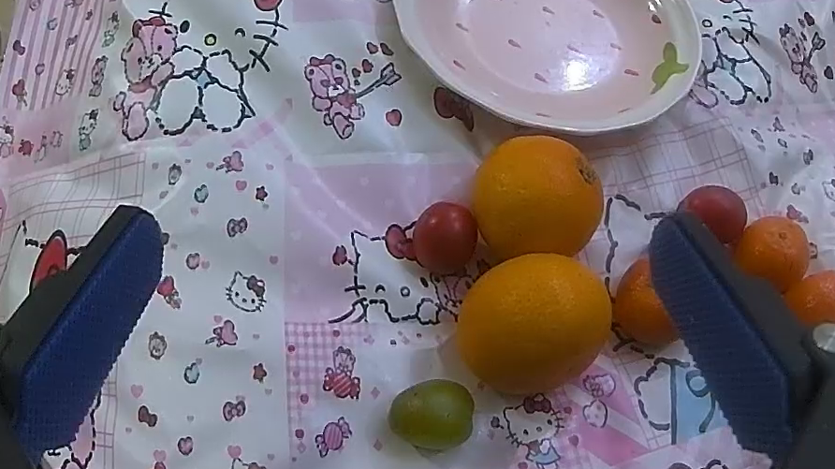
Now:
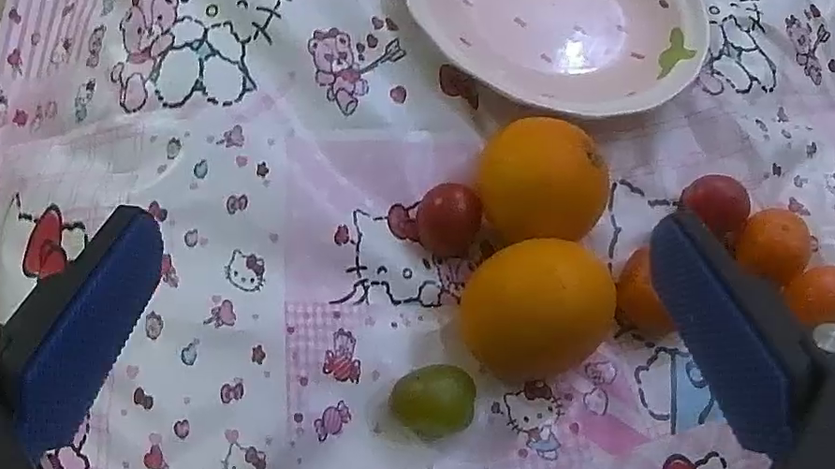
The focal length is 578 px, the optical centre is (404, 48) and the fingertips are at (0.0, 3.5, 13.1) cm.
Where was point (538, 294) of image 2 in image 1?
[535, 308]
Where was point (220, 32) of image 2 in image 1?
[218, 60]
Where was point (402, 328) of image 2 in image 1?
[401, 345]
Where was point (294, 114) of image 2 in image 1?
[292, 139]
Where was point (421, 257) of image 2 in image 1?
[419, 276]
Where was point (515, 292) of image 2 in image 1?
[512, 306]
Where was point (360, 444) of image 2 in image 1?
[361, 459]
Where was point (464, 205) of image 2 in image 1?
[460, 224]
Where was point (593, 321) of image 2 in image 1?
[591, 333]
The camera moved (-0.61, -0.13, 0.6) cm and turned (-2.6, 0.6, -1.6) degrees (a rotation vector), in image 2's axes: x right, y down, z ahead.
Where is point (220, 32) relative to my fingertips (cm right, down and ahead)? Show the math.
Match in image 1: (218, 60)
Lens distortion: small
With the camera's turn undone = (218, 60) rotated by (2.6, -0.6, 1.6) degrees = (211, 28)
Disparity in x = 211 - 220 = -9 px, too small to triangulate
Estimated depth ≈ 30.4 cm
Right of the camera ≈ -10.0 cm
Down from the camera ≈ -0.9 cm
Offset = (right, down, depth) - fingertips = (-10.0, -0.9, 30.4) - (0.0, 3.5, 13.1) = (-10.0, -4.4, 17.3) cm
Between the fingers? no
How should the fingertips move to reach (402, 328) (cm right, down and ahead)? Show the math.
Match in image 1: (401, 345)
Lens distortion: too large to triangulate
Estimated depth ≈ 21.8 cm
Right of the camera ≈ 0.0 cm
Down from the camera ≈ 11.5 cm
Offset = (right, down, depth) - fingertips = (0.0, 11.5, 21.8) - (0.0, 3.5, 13.1) = (0.0, 8.0, 8.7) cm
Between the fingers? no
